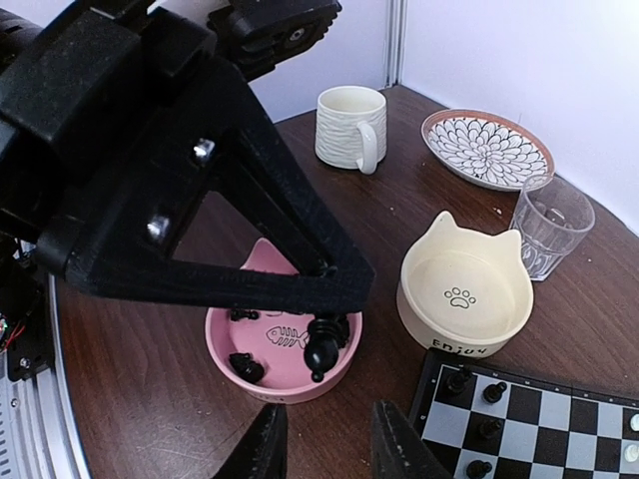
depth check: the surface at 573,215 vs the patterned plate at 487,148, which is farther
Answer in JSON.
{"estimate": "patterned plate at 487,148"}

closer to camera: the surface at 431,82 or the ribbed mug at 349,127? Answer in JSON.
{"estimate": "ribbed mug at 349,127"}

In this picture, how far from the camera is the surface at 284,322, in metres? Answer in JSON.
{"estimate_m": 0.291}

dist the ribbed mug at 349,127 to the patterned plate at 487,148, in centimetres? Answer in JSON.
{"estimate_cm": 23.6}

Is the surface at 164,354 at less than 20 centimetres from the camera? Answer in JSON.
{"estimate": false}

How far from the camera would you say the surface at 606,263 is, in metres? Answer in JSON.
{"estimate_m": 0.330}

